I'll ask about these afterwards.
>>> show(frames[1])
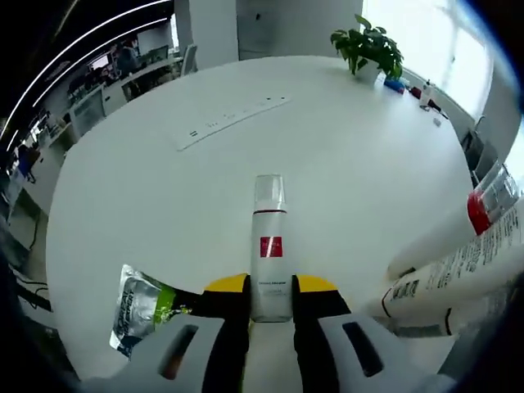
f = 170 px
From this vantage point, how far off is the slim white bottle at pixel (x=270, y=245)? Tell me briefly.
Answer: Estimated at 11.0 centimetres.
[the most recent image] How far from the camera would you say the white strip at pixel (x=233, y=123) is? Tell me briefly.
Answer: Somewhere near 30.1 centimetres.
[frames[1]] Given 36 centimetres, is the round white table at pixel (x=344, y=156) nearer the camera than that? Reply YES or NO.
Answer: YES
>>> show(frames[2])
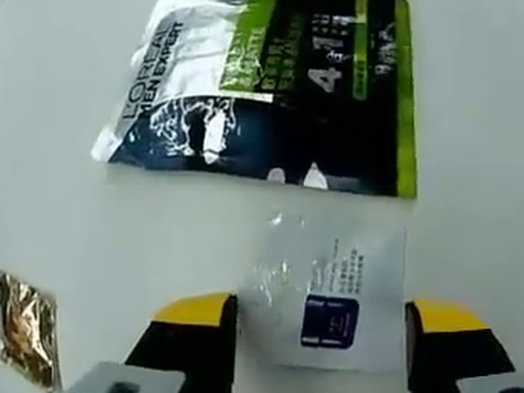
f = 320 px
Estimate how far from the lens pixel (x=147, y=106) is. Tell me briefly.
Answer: I'd estimate 15.8 centimetres.
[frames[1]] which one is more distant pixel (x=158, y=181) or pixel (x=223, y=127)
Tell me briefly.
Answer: Pixel (x=223, y=127) is the farther one.
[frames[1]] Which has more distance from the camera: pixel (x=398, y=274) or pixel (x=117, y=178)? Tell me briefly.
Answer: The farther one is pixel (x=117, y=178).
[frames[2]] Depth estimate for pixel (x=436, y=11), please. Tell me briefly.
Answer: It's about 15.1 centimetres away.
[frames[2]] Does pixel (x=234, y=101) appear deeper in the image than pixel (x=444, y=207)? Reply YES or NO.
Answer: YES
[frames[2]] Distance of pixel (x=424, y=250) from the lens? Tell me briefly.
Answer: Around 12.7 centimetres.
